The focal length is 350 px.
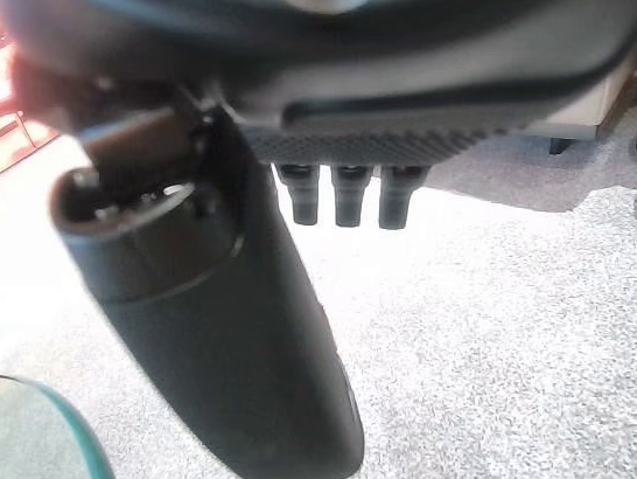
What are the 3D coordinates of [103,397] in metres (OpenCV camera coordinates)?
(-0.403, 0.296, 0.658)

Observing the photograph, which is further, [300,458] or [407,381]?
[407,381]

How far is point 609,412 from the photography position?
13.68 inches

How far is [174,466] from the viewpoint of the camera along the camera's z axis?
1.648ft

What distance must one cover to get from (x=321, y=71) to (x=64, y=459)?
210 mm

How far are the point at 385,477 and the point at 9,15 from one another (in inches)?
18.53

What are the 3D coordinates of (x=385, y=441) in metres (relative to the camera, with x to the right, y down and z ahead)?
(0.081, 0.242, 0.416)

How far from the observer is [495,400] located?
1.302 ft

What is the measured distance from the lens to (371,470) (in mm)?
402

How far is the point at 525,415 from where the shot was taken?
0.37 metres

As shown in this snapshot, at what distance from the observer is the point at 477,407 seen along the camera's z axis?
399mm

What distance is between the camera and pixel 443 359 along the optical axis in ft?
1.49

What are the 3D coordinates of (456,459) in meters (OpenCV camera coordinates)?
(0.150, 0.238, 0.372)

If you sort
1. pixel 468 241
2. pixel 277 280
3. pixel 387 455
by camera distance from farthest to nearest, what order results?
pixel 468 241, pixel 387 455, pixel 277 280

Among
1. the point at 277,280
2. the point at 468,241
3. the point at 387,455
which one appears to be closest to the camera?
the point at 277,280

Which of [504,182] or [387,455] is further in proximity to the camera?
[504,182]

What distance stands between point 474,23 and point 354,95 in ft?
0.06

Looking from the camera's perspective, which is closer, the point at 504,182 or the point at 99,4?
the point at 99,4

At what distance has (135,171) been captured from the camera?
53 mm

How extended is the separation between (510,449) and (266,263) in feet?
1.39

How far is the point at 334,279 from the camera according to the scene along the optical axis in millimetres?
636

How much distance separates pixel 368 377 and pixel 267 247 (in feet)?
1.53
